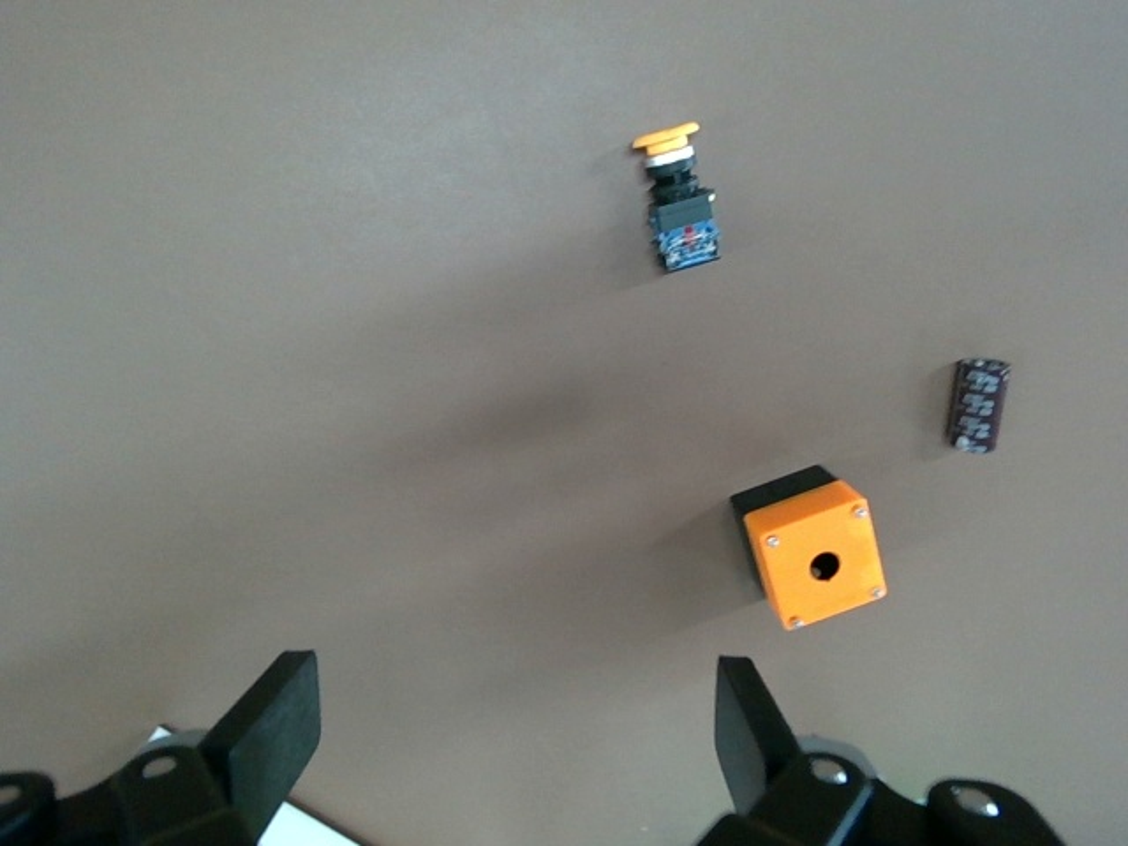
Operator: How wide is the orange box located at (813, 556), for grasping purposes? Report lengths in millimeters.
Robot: 80
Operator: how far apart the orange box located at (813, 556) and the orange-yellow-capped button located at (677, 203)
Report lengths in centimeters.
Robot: 23.9
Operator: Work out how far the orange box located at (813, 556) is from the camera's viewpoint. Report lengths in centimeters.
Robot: 44.2
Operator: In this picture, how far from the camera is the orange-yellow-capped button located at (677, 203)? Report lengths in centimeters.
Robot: 39.8
